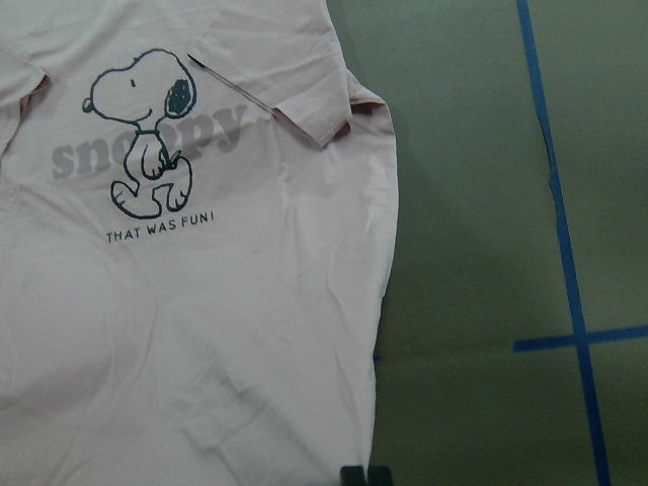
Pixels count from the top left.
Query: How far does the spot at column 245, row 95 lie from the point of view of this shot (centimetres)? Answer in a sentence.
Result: That's 46.0 centimetres.
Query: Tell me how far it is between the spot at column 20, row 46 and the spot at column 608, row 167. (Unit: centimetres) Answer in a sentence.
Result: The distance is about 59.4 centimetres.
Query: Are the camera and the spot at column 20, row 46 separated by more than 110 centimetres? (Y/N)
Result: N
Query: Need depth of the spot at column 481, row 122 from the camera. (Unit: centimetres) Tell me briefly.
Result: 43.3 centimetres.
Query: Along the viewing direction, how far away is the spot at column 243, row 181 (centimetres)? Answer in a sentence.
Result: It's about 45.2 centimetres away.
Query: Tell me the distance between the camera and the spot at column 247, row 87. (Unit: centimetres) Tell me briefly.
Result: Estimated at 46.0 centimetres.
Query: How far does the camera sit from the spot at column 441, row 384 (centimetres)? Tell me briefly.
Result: About 41.8 centimetres from the camera.
